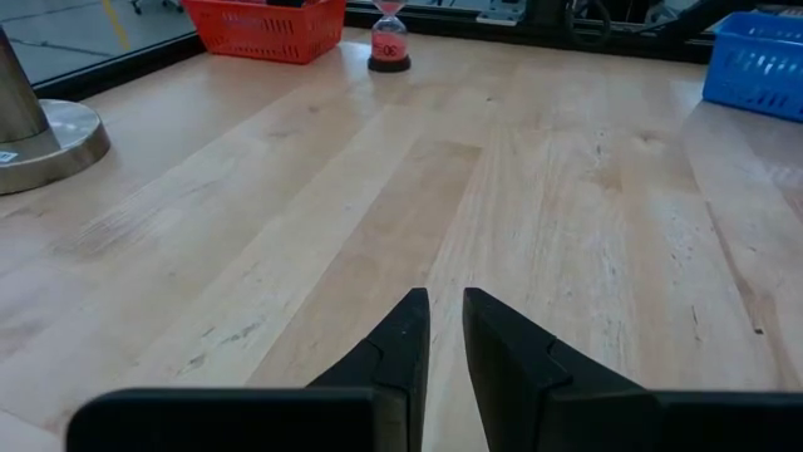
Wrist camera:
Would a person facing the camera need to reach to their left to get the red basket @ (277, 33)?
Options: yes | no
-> no
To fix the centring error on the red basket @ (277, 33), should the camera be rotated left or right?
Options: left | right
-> left
